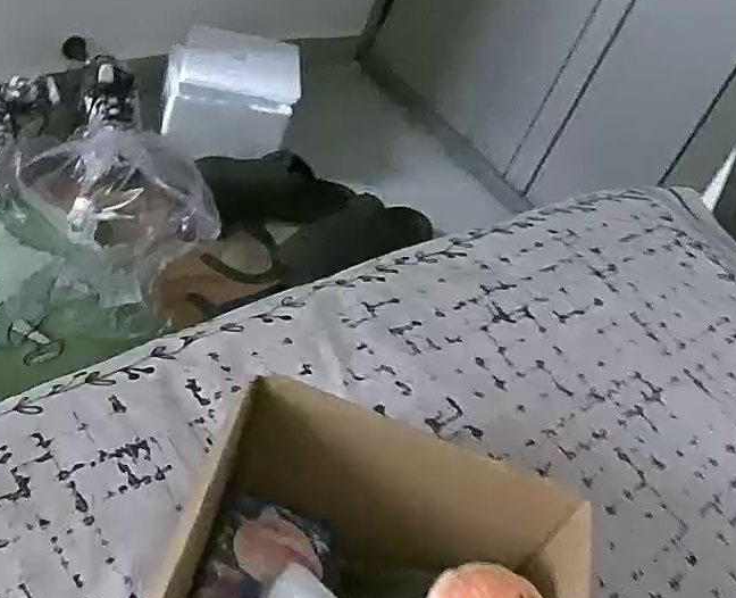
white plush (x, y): Not in this picture.
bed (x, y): (709, 425)
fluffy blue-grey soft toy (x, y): Not in view.
